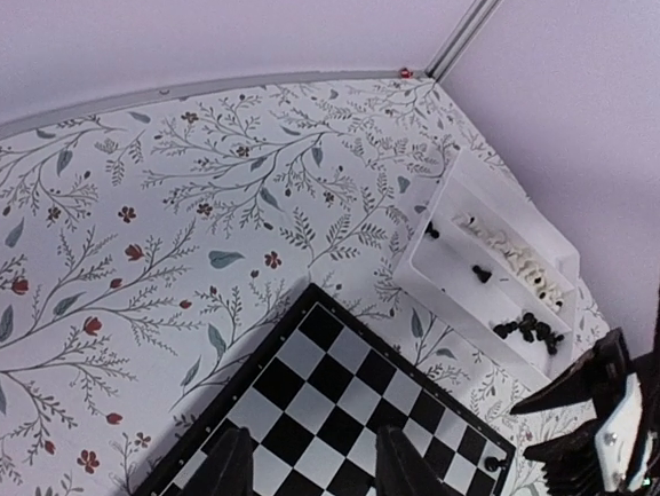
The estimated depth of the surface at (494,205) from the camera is 549 millimeters.
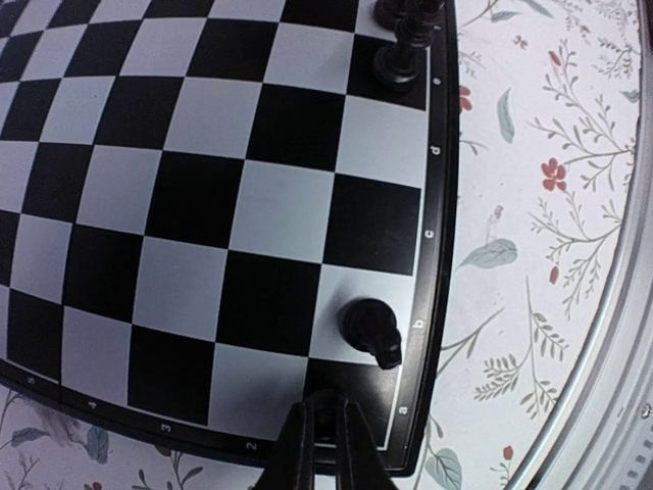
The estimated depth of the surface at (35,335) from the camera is 103 millimeters.
